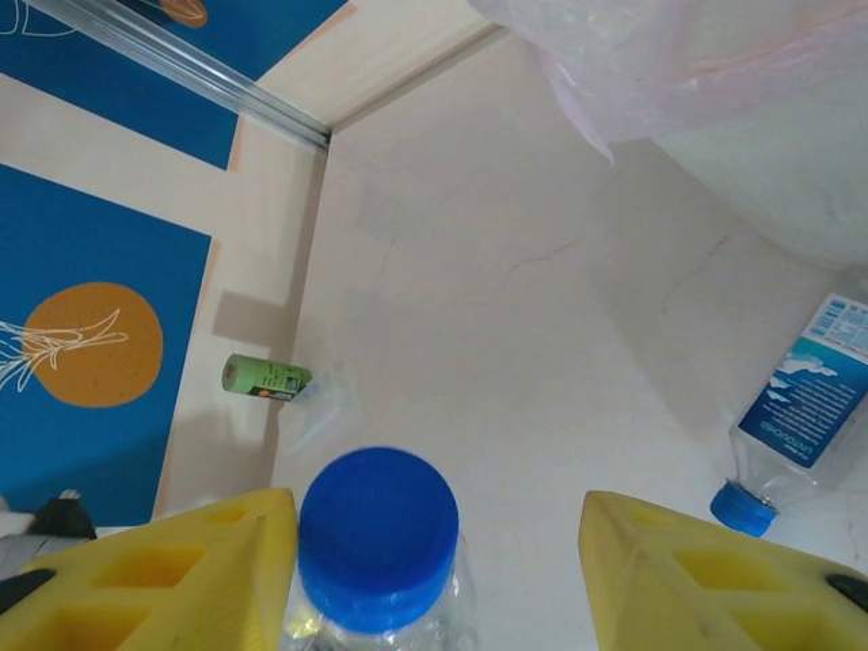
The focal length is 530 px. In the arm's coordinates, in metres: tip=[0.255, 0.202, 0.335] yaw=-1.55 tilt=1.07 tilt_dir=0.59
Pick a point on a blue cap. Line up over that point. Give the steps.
Blue cap: pixel (377, 521)
Going straight down, the gripper lands at: (439, 516)
Gap right in the image ≈ -0.009 m
Gap up in the image ≈ -0.001 m
Image right, in the arm's axes = (cos(yaw), sin(yaw)) = (cos(-1.55), sin(-1.55)) = (0.021, -1.000)
Image up, in the arm's axes = (-sin(yaw), cos(yaw)) = (1.000, 0.021)
Move = gap right × image right + gap up × image up = -0.009 × (0.021, -1.000) + (-0.001) × (1.000, 0.021) = (-0.001, 0.009) m
Target = tip + move = (0.255, 0.202) + (-0.001, 0.009) = (0.254, 0.211) m
Distance to move = √((-0.001)² + 0.009²) = 0.009 m
Already lined up (within 0.02 m)? 0.009 < 0.02, so yes
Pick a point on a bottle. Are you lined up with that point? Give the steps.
Bottle: pixel (800, 437)
Going straight down, the gripper lands at: (439, 516)
Gap right in the image ≈ 0.009 m
Gap up in the image ≈ 0.044 m
Image right, in the arm's axes = (cos(yaw), sin(yaw)) = (cos(-1.55), sin(-1.55)) = (0.021, -1.000)
Image up, in the arm's axes = (-sin(yaw), cos(yaw)) = (1.000, 0.021)
Move = gap right × image right + gap up × image up = 0.009 × (0.021, -1.000) + 0.044 × (1.000, 0.021) = (0.044, -0.008) m
Target = tip + move = (0.255, 0.202) + (0.044, -0.008) = (0.299, 0.194) m
Distance to move = √(0.044² + (-0.008)²) = 0.045 m
Lined up (within 0.02 m)? 0.045 ≥ 0.02, so no
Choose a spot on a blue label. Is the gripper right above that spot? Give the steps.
Blue label: pixel (818, 383)
Going straight down, the gripper lands at: (439, 516)
Gap right in the image ≈ 0.022 m
Gap up in the image ≈ 0.071 m
Image right, in the arm's axes = (cos(yaw), sin(yaw)) = (cos(-1.55), sin(-1.55)) = (0.021, -1.000)
Image up, in the arm's axes = (-sin(yaw), cos(yaw)) = (1.000, 0.021)
Move = gap right × image right + gap up × image up = 0.022 × (0.021, -1.000) + 0.071 × (1.000, 0.021) = (0.071, -0.021) m
Target = tip + move = (0.255, 0.202) + (0.071, -0.021) = (0.326, 0.181) m
Distance to move = √(0.071² + (-0.021)²) = 0.074 m
Lined up (within 0.02 m)? 0.074 ≥ 0.02, so no
